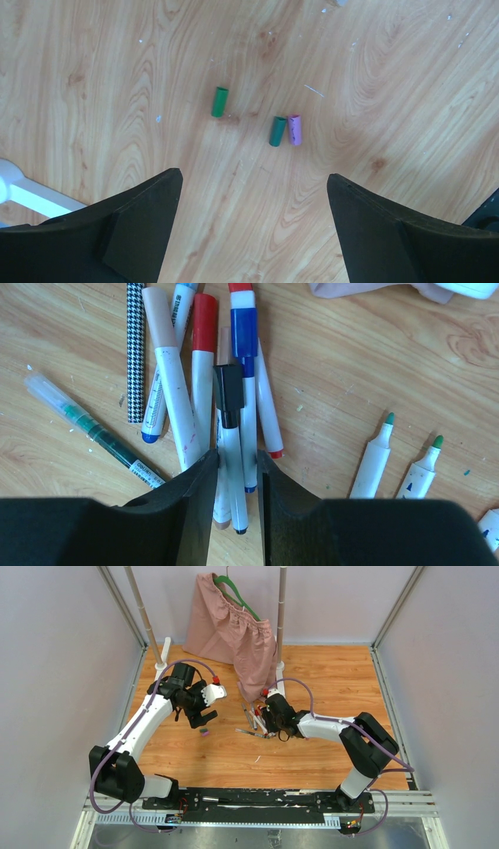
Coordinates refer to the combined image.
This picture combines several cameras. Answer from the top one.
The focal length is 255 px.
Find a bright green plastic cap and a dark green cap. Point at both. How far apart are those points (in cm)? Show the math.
Bright green plastic cap: pixel (219, 101), depth ≈ 26.2 cm
Dark green cap: pixel (277, 131), depth ≈ 26.4 cm
Difference across the image ≈ 6.7 cm
Depth difference = 26.4 - 26.2 = 0.2 cm
Straight-line distance = √(difference across the image² + depth difference²) = √(6.7² + 0.2²) = 6.7 cm
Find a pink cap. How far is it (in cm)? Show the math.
Location: (294, 130)
Edge pixels: (294, 115), (296, 145)
Span in the image = √((296 - 294)² + (145 - 115)²) = 30 px
Actual span ≈ 3.1 cm
Depth = focal length · actual span / span in the image = 255 · 3.1 / 30 = 26.4 cm
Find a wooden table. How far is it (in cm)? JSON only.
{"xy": [382, 70], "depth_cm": 23.4}
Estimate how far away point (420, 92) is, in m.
0.235
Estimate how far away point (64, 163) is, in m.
0.339
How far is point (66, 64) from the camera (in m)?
0.285
